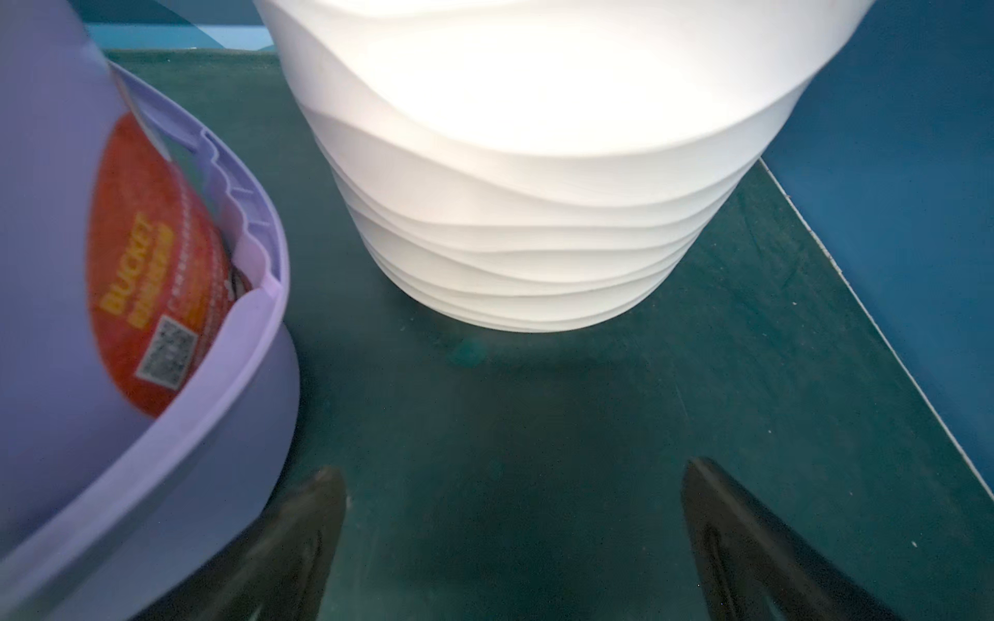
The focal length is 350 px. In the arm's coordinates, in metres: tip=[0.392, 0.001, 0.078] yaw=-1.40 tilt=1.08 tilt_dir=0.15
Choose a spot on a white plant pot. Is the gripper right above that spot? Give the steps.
White plant pot: at (537, 216)
Spot straight below the gripper: (502, 522)
Offset right in the picture: about 0.007 m
Offset up in the picture: about 0.074 m
Picture right, in the arm's axes = (cos(yaw), sin(yaw)) = (cos(-1.40), sin(-1.40)) = (0.170, -0.985)
Picture up, in the arm's axes = (-sin(yaw), cos(yaw)) = (0.985, 0.170)
Move = offset right * picture right + offset up * picture up = 0.007 * (0.170, -0.985) + 0.074 * (0.985, 0.170) = (0.074, 0.006) m
New position = tip + move = (0.392, 0.001) + (0.074, 0.006) = (0.466, 0.007) m
Length of the move = sqrt(0.074^2 + 0.006^2) = 0.074 m
Lined up (within 0.02 m)? 0.074 >= 0.02, so no
